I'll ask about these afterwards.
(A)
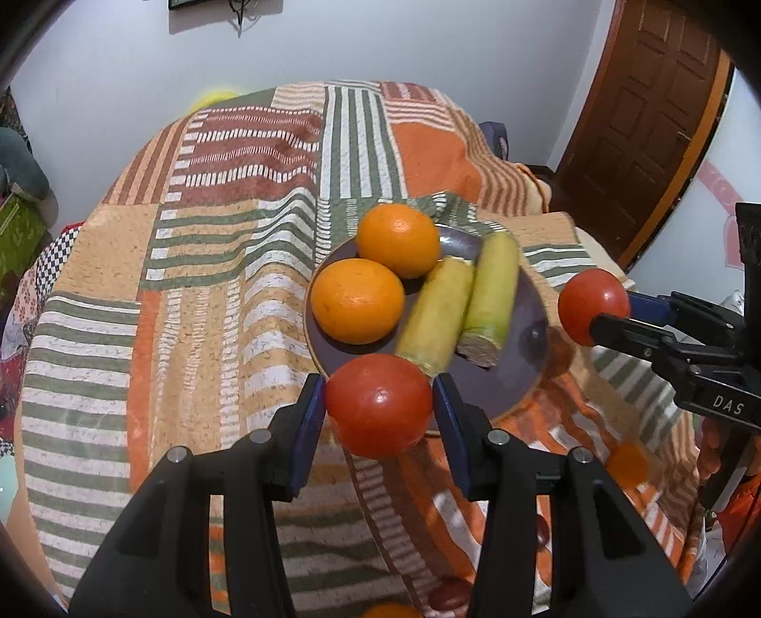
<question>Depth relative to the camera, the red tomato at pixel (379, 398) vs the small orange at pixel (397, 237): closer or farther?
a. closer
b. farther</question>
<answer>a. closer</answer>
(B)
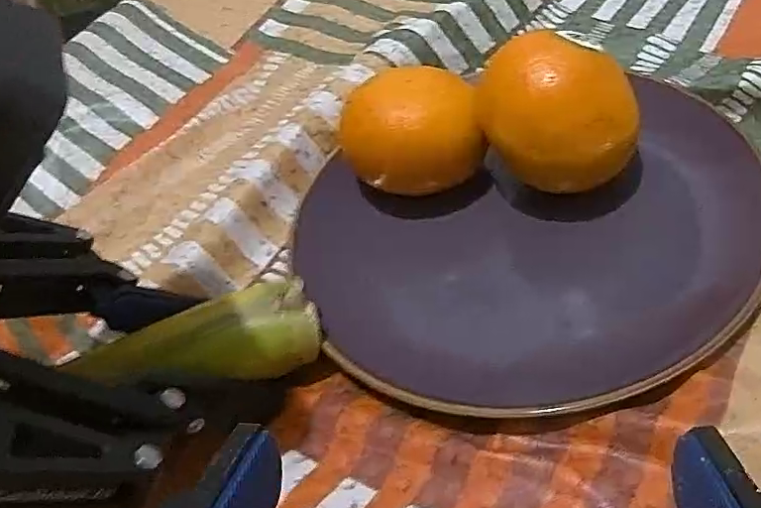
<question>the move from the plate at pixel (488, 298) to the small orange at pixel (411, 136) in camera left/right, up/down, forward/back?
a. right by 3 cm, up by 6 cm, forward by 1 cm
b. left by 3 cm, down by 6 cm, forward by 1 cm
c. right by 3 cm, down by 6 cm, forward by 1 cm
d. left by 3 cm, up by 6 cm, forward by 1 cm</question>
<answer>d. left by 3 cm, up by 6 cm, forward by 1 cm</answer>
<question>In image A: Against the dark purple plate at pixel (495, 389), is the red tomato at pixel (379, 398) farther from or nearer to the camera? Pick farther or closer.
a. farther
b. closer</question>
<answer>b. closer</answer>
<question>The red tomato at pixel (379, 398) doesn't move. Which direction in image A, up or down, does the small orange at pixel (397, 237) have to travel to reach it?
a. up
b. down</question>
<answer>b. down</answer>
